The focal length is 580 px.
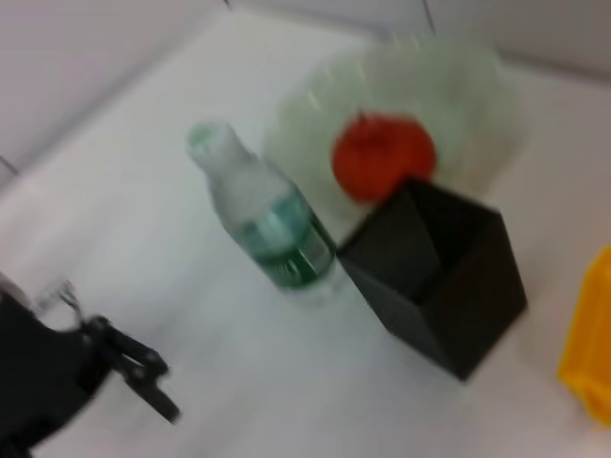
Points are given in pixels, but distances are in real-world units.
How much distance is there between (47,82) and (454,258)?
652 mm

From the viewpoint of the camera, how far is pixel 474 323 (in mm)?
355

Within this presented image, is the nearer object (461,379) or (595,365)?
(595,365)

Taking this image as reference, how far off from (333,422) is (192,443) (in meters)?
0.110

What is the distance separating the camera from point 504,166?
1.516ft

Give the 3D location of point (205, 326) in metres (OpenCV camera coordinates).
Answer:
(-0.089, 0.081, 0.486)

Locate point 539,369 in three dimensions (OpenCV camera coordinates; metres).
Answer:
(0.139, 0.085, 0.356)

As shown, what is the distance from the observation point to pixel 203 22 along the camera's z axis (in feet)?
2.772

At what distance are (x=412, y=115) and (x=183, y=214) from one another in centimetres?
24.8

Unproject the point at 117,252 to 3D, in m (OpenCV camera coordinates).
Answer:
(-0.200, 0.023, 0.598)

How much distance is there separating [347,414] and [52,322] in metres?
0.334

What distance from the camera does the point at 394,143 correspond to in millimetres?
467

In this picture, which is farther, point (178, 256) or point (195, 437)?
point (178, 256)

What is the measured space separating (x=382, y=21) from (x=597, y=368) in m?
0.477

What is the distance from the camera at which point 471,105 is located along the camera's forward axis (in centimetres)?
49.9

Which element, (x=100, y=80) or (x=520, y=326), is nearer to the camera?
(x=520, y=326)

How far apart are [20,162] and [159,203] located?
1.006ft

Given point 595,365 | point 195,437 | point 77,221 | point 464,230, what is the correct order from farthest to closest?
1. point 77,221
2. point 195,437
3. point 464,230
4. point 595,365

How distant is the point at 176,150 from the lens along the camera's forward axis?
0.668m

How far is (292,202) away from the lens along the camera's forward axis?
1.294 feet

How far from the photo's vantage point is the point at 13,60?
768 mm

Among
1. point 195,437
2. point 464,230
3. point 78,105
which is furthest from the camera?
point 78,105

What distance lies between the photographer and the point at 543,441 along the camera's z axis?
332mm
